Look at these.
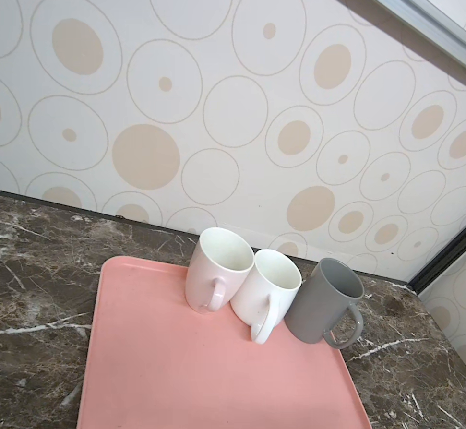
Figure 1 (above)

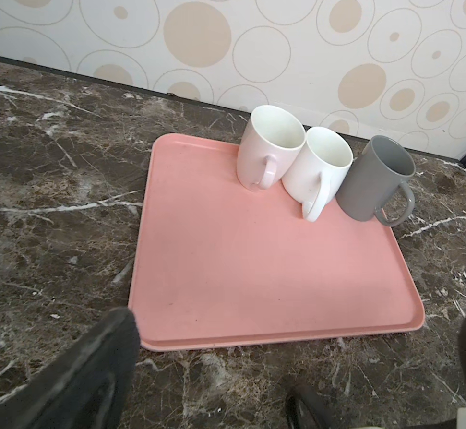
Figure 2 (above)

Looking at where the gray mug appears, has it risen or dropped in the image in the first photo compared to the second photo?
dropped
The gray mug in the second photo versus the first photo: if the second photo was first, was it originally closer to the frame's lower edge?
no
